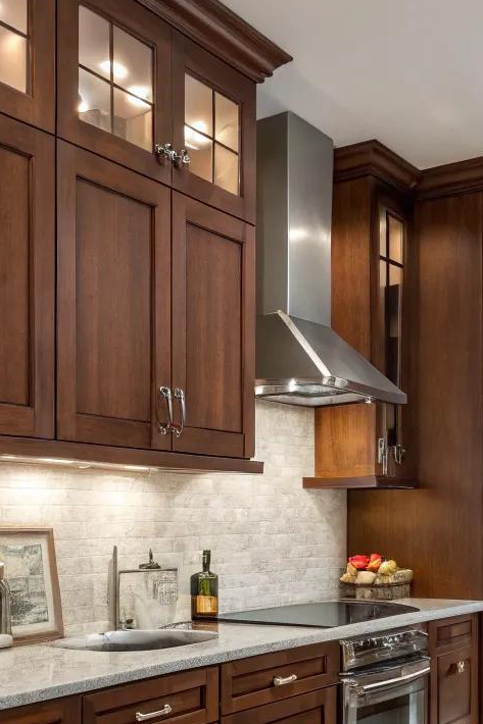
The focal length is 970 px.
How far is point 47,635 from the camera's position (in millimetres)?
2646

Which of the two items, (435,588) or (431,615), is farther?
(435,588)

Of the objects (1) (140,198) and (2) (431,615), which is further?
(2) (431,615)

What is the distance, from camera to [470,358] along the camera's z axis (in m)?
4.18

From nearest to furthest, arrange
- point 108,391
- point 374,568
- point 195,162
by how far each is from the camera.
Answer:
point 108,391, point 195,162, point 374,568

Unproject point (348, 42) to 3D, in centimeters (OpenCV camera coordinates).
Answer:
(33, -98, 329)

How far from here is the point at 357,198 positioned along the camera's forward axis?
164 inches

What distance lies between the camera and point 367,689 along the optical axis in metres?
3.02

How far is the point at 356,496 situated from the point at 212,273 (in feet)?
5.74

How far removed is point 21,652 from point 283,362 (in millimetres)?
1403

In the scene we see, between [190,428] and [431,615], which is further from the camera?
[431,615]

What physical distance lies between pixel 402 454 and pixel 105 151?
212 centimetres

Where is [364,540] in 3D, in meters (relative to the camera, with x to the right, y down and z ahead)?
(0.56, 0.81, 4.37)

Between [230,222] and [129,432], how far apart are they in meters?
0.84

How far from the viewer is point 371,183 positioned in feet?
13.6

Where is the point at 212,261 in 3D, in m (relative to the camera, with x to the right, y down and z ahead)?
(-0.09, -0.29, 3.04)

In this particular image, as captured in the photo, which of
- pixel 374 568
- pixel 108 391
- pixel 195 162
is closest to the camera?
pixel 108 391

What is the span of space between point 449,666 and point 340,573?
0.77 metres

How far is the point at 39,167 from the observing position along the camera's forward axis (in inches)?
94.8

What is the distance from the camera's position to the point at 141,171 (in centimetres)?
276

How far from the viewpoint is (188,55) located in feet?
9.95

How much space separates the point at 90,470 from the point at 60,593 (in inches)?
16.0

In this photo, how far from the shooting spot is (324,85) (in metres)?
3.59
